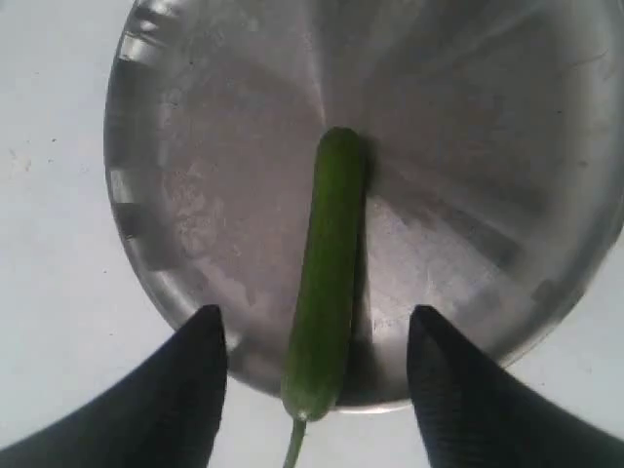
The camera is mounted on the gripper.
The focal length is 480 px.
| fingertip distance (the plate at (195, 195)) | 0.164 metres |
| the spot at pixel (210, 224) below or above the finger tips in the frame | above |
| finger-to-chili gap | 0.089 metres |
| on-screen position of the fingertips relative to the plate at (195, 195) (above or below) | below |
